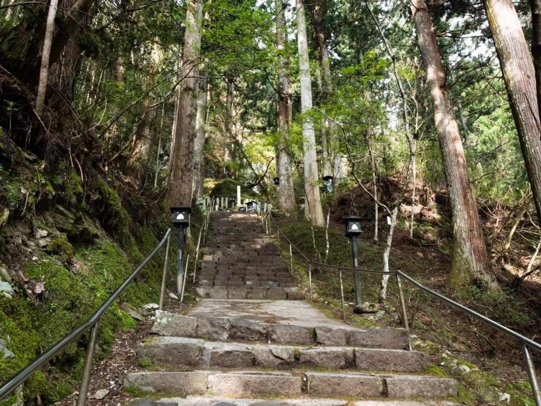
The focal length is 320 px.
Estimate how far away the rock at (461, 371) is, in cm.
326.2
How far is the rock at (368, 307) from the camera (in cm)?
484.8
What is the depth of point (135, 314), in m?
3.732
